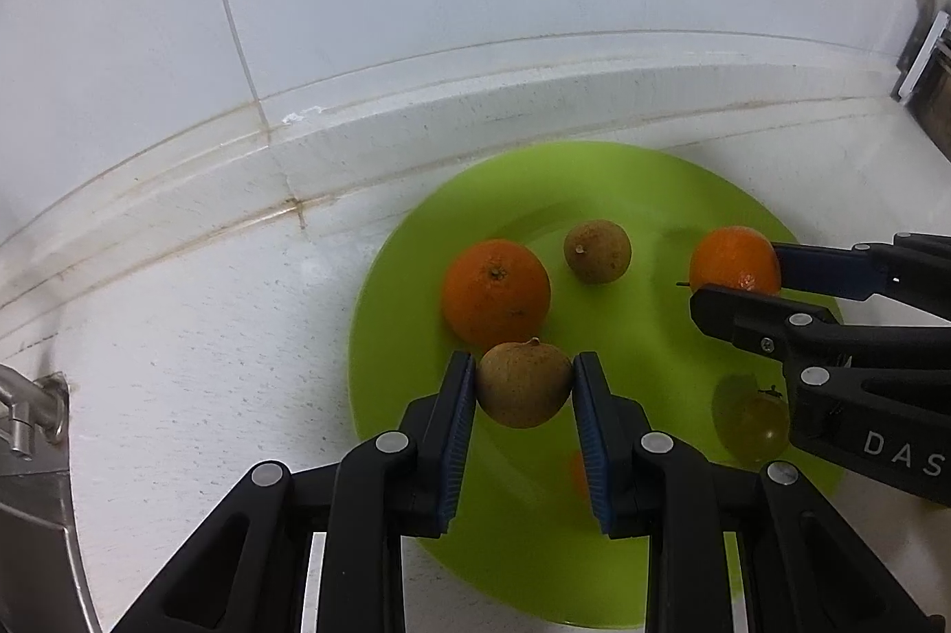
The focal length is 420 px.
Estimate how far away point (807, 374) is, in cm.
7.5
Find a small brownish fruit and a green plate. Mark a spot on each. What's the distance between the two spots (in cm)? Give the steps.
Small brownish fruit: pixel (522, 384), depth ≈ 10.3 cm
Green plate: pixel (526, 539), depth ≈ 11.6 cm
Offset across the image ≈ 6.0 cm
Depth offset = 11.6 − 10.3 = 1.3 cm
Straight-line distance = √(offset across the image² + depth offset²) = √(6.0² + 1.3²) = 6.1 cm
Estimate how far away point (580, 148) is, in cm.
21.4
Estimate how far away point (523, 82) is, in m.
0.212
